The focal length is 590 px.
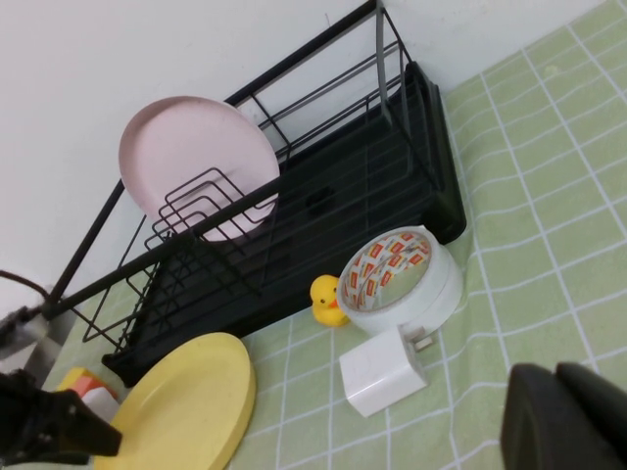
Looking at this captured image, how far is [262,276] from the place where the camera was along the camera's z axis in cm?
56.5

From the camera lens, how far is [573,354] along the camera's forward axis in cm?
33.3

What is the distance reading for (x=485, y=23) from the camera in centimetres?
58.2

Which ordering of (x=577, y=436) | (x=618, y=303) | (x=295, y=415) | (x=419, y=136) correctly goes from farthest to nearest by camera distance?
(x=419, y=136) > (x=295, y=415) > (x=618, y=303) > (x=577, y=436)

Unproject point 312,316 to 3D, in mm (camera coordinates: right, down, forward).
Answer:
(6, 64, 511)

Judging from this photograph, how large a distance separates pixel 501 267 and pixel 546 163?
10.2 cm

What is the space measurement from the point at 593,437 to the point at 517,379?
23 mm

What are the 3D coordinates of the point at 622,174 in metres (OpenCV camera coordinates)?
(0.212, -0.046, 0.398)

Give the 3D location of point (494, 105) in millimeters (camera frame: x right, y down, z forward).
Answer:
(172, -126, 540)

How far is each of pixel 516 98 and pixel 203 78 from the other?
1.142 ft

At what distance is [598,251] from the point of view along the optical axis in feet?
1.212

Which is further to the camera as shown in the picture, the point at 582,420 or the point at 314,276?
the point at 314,276

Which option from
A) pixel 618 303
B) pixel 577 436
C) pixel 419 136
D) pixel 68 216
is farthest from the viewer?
pixel 68 216

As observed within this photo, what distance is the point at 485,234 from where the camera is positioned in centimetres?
43.4

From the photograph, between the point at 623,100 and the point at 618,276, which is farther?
the point at 623,100

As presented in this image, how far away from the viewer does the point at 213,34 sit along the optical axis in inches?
25.38

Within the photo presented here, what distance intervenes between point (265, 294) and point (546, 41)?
0.356 metres

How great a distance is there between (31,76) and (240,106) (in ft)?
0.832

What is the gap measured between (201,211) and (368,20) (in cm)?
27.8

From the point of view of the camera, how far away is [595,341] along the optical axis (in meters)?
0.331

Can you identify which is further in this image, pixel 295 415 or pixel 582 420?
pixel 295 415

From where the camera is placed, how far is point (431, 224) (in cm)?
45.0

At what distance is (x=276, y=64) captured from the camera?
0.656 meters
